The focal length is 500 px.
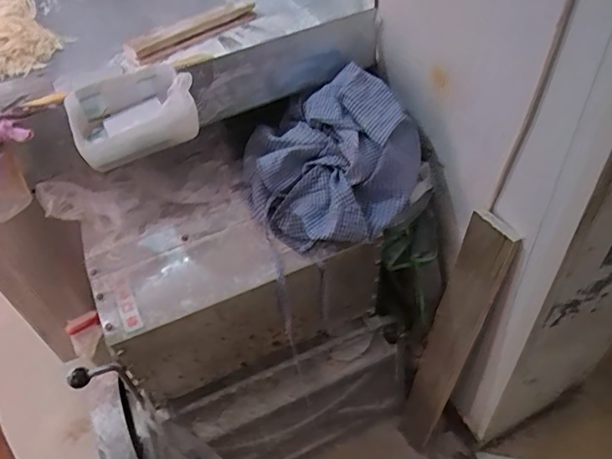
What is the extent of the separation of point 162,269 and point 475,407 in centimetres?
73.5

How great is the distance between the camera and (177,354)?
30.84 inches

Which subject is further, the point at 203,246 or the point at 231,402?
the point at 231,402

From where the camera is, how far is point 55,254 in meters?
1.16

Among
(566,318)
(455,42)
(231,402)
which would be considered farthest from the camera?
(231,402)

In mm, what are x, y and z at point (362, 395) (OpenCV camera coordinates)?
(124, 369, 1105)

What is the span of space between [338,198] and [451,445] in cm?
83.1

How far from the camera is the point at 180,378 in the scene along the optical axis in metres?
0.84

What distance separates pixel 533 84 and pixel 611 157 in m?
0.15

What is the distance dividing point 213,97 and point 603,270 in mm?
638

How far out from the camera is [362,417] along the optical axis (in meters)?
1.15

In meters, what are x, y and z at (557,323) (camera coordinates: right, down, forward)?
(0.401, 0.151, 0.795)

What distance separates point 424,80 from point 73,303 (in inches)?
36.33

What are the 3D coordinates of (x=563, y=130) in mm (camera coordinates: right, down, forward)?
(337, -130, 650)

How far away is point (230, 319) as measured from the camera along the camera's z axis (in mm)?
778

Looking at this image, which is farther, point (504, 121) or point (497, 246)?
point (497, 246)

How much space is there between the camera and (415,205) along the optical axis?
0.83 metres

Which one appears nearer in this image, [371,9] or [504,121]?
[504,121]

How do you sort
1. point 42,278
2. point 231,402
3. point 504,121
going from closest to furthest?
point 504,121 → point 231,402 → point 42,278

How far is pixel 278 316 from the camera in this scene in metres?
0.82

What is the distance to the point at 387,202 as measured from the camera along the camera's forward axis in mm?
751

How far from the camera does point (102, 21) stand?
3.991 feet

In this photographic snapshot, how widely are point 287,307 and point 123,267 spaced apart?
0.866 ft
